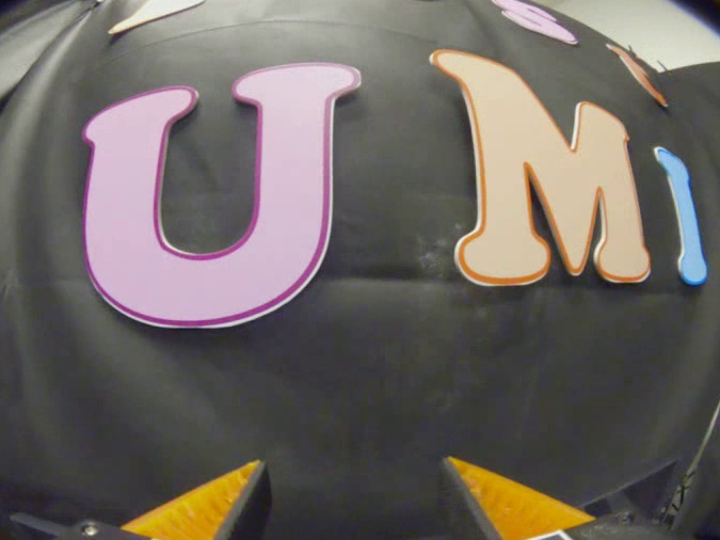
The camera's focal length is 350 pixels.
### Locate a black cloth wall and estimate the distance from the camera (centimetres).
(351,377), 29.6 centimetres

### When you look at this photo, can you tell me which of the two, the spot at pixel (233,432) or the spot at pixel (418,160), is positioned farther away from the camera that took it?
the spot at pixel (418,160)

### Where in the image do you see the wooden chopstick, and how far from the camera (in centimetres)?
no wooden chopstick in view

